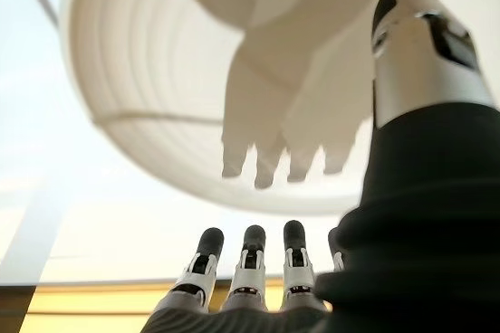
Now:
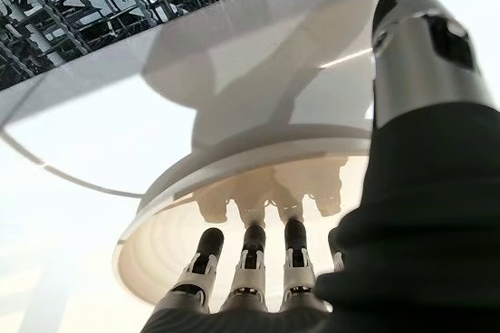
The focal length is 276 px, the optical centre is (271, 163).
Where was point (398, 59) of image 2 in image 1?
on the gripper
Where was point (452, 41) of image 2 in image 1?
on the gripper
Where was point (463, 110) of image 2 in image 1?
on the gripper
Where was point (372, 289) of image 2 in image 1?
on the gripper
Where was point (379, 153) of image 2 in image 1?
on the gripper
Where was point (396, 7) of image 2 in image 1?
on the gripper
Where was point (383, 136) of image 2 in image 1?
on the gripper
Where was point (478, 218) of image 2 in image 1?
on the gripper
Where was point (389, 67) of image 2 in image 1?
on the gripper
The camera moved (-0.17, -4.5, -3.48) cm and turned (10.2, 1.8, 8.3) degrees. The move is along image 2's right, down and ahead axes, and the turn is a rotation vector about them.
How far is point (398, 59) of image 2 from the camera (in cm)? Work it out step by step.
Same point in image 1: it moves with the camera, so can't triangulate
Depth by eye ≈ 7.1 cm
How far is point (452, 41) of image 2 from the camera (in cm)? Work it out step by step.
Same point in image 1: it moves with the camera, so can't triangulate
Depth by eye ≈ 6.8 cm
